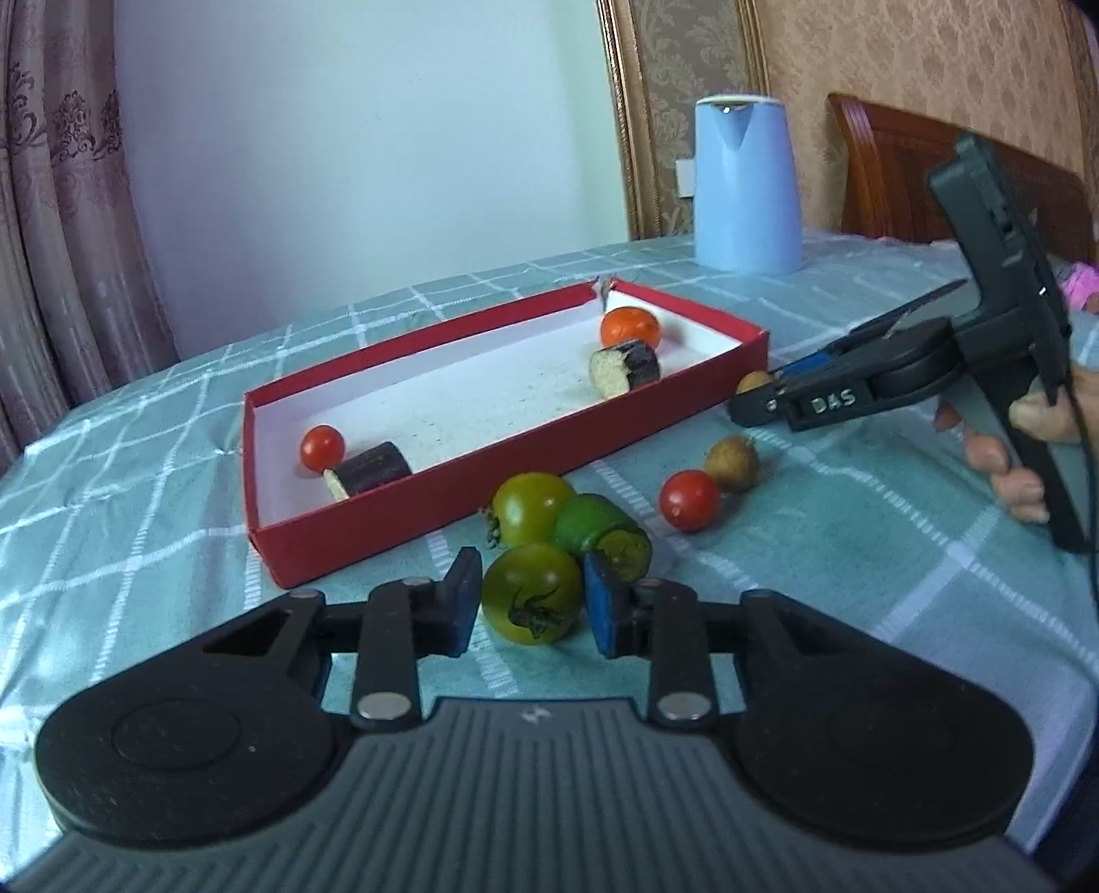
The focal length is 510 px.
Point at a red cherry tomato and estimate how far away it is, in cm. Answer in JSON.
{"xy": [688, 494], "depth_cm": 20.3}
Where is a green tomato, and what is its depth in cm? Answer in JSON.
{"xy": [532, 590], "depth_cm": 14.3}
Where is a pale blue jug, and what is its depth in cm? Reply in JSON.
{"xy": [746, 181], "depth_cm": 53.8}
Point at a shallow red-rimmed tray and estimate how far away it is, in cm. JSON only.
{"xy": [482, 398], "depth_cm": 34.4}
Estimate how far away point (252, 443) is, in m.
0.284
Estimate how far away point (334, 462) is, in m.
0.281
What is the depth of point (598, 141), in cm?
108.8
